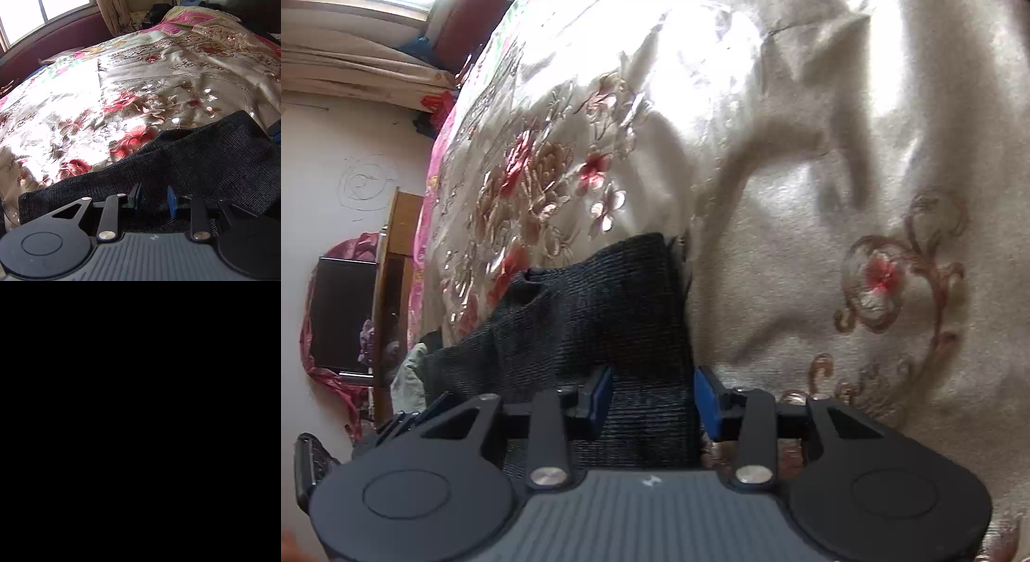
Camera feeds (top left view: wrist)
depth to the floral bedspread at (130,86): 43.2 centimetres
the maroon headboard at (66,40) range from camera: 158.4 centimetres
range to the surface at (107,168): 21.3 centimetres
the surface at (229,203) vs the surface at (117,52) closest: The surface at (229,203)
